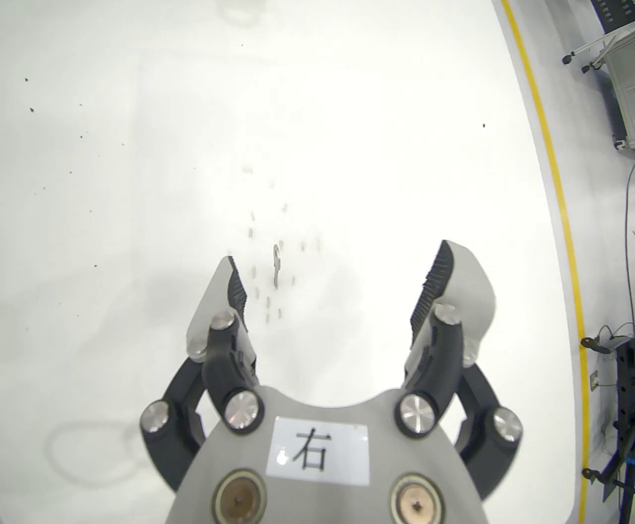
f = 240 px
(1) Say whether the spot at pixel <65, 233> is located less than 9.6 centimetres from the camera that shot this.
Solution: no
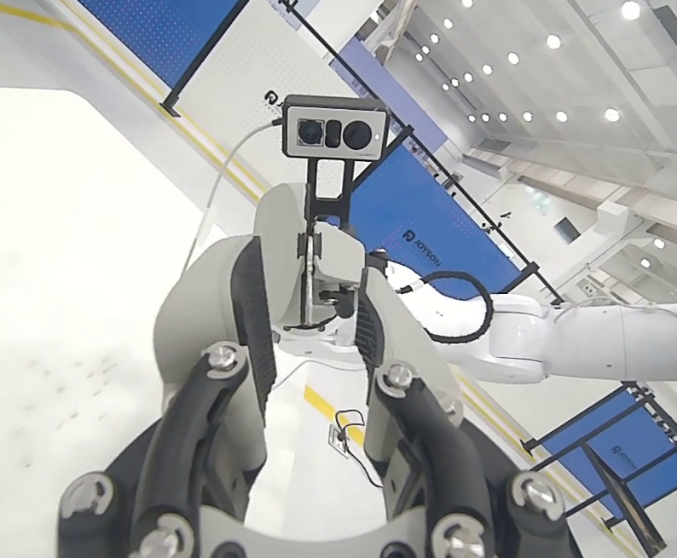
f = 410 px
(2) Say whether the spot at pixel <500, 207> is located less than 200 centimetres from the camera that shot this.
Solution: no
